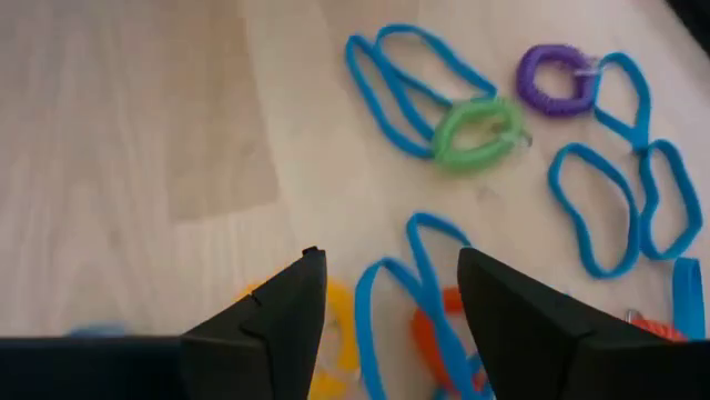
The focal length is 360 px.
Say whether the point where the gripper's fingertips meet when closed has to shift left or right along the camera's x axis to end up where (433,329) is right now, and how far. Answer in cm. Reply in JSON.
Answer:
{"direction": "right", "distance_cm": 2.1}

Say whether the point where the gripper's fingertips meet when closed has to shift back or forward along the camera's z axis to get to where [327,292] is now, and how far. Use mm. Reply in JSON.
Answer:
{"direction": "forward", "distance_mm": 41}

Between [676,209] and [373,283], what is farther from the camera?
[676,209]

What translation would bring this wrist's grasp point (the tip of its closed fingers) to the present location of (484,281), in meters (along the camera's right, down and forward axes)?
(0.021, 0.001, -0.022)

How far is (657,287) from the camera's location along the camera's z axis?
0.559 feet

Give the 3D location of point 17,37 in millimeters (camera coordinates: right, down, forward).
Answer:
(-174, -84, 181)

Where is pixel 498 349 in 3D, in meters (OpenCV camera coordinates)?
(0.032, 0.034, 0.081)

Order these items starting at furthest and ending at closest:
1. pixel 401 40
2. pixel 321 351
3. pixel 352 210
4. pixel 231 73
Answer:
pixel 401 40 > pixel 231 73 > pixel 352 210 > pixel 321 351

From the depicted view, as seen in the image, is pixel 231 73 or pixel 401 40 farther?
pixel 401 40

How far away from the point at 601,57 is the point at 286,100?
204 mm

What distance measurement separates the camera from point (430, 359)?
14.2cm

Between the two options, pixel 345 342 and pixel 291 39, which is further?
pixel 291 39

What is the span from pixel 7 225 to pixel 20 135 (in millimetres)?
44

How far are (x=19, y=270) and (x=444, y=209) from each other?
0.597 ft

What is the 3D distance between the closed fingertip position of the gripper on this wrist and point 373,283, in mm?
49

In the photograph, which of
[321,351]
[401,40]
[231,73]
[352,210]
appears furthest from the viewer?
[401,40]

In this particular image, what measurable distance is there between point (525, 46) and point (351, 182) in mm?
149

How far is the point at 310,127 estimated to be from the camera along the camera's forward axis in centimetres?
18.2

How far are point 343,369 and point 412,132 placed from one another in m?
0.118

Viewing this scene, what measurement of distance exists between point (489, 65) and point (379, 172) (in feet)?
0.337

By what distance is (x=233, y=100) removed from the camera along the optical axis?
7.17 inches

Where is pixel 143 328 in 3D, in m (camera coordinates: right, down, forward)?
(-0.083, 0.049, 0.138)

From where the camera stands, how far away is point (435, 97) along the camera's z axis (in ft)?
0.641

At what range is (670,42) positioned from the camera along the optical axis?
0.243 metres

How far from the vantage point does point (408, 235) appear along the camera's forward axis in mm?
165

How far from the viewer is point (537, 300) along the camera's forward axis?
71mm

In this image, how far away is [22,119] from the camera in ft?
0.540
